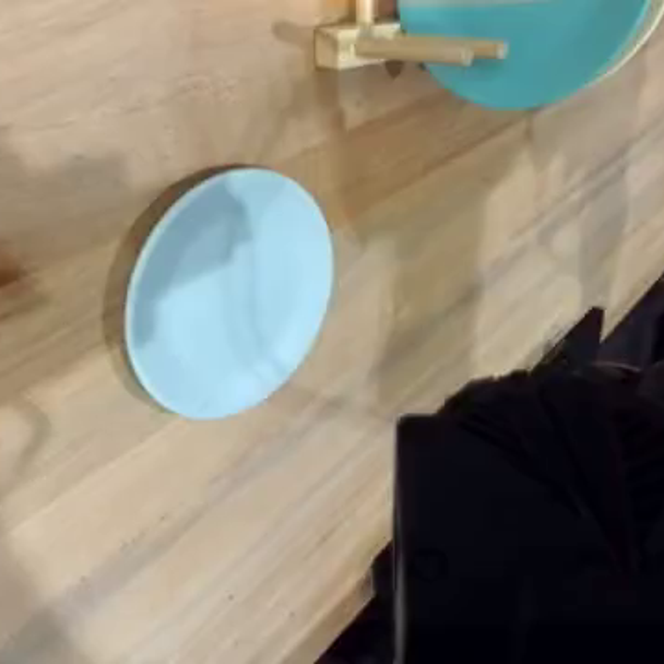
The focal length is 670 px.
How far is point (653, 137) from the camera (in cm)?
67.0
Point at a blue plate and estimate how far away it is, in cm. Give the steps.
Pixel: (231, 277)
Opposite edges: (170, 410), (287, 177)
Size in the image = sqrt((287 - 170)**2 + (410 - 177)**2) = 261 px
Real size ~ 11.3 cm
Distance from the camera = focal length * real size / size in the image = 670 * 11.3 / 261 = 29.0 cm
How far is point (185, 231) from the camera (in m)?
0.267
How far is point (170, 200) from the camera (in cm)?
26.5
